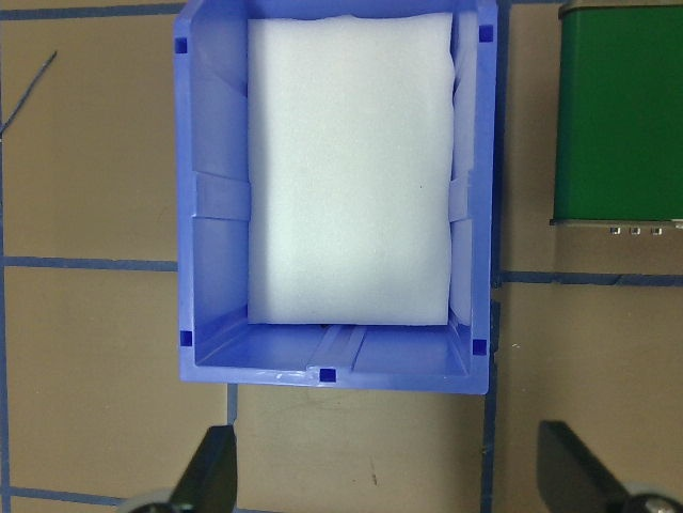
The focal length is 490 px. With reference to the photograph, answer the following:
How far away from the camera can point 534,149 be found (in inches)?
16.61

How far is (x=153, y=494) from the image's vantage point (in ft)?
1.590

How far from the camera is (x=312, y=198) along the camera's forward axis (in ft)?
1.362

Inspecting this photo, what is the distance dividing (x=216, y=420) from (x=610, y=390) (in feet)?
1.179

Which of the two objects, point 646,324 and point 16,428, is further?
point 16,428

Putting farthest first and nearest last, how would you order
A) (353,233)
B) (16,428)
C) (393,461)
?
1. (16,428)
2. (393,461)
3. (353,233)

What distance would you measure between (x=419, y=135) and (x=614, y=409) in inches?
11.42

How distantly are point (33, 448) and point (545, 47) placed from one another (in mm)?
617

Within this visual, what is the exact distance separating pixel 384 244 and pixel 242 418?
21.8cm

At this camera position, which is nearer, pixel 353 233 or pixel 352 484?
pixel 353 233

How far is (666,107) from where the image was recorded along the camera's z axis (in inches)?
13.46

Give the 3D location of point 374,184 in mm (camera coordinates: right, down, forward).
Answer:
(24, -60, 409)

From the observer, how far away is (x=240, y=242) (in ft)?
1.327

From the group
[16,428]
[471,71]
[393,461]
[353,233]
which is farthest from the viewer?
[16,428]

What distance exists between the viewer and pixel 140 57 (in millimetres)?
458

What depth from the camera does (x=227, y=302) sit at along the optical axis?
0.380 m

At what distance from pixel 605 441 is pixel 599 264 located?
0.511ft

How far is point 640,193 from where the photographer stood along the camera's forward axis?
0.347 meters

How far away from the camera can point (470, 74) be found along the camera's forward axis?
324 millimetres

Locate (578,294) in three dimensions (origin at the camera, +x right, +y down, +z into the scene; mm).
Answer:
(201, 32, 425)

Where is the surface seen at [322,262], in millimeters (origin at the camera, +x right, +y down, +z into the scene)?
(-19, 5, 416)

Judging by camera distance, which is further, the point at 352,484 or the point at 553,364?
the point at 352,484

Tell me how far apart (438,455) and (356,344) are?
0.157m
